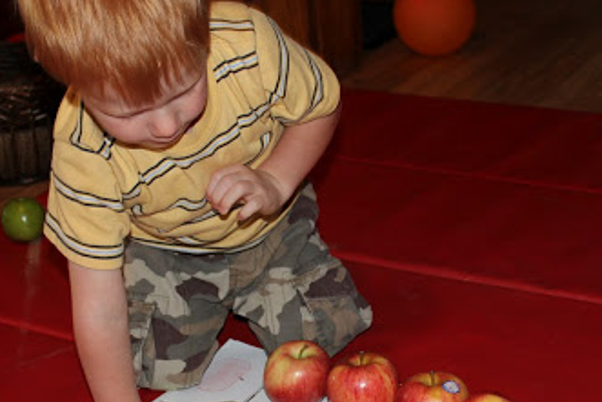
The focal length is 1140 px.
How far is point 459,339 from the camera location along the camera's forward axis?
5.95ft

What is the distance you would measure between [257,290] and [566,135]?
1.02 metres

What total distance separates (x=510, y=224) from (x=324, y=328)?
54 centimetres

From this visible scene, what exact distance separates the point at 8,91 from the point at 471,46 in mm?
1425

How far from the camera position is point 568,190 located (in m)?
2.30

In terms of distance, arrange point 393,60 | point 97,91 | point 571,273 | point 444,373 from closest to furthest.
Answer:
point 97,91 → point 444,373 → point 571,273 → point 393,60

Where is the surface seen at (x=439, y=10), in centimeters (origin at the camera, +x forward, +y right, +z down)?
(324, 39, -54)

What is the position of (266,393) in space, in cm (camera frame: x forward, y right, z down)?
(170, -5, 29)

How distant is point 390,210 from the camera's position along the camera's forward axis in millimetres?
2279

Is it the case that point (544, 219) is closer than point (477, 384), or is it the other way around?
point (477, 384)

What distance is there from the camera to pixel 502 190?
232 cm

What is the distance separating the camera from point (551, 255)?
6.71 ft

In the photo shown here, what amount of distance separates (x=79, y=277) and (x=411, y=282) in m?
0.69

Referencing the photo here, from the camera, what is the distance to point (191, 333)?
5.86 feet

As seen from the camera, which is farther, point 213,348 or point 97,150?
point 213,348

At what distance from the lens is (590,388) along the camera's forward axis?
167 centimetres

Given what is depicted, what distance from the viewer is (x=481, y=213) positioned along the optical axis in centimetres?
222

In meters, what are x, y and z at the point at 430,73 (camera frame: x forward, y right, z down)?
(3.16, 0.36, -0.35)

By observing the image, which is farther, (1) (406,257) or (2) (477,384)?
(1) (406,257)

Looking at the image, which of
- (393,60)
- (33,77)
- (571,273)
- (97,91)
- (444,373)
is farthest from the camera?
(393,60)

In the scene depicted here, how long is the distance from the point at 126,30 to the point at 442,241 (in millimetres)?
1016

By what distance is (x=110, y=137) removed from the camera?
4.97ft

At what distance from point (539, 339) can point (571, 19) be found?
1.98 meters
